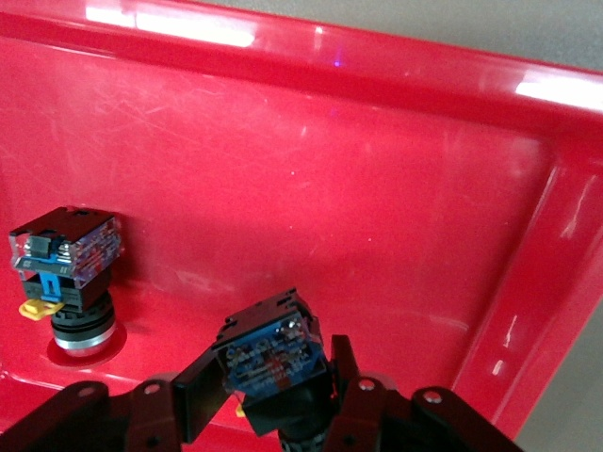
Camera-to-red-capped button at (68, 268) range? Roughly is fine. about 0.16 m
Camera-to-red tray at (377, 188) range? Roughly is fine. about 0.17 m
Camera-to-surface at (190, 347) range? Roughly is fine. about 0.22 m
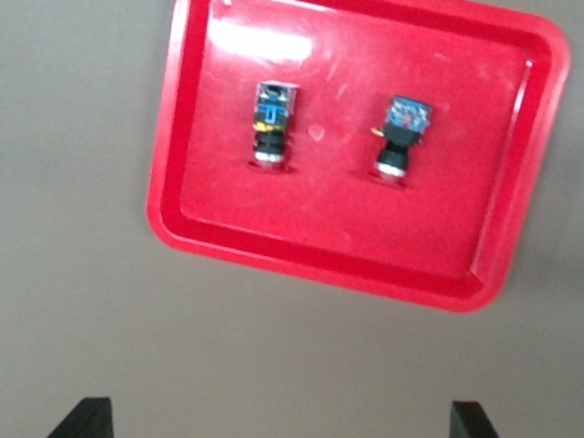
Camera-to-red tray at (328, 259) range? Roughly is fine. about 0.54 m
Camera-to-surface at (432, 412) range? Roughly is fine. about 0.58 m
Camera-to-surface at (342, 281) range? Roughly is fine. about 0.53 m
